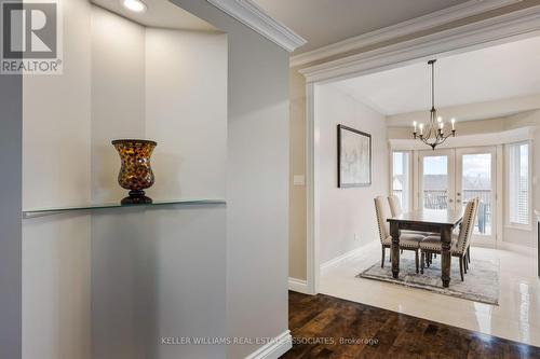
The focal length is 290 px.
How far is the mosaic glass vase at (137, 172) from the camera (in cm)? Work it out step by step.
Edge pixels: (134, 138), (134, 204)
True size ≈ 30.7 cm
Apparent size = 204 - 138 = 66 px
Distance = focal length · true size / apparent size = 290 · 30.7 / 66 = 134.9 cm
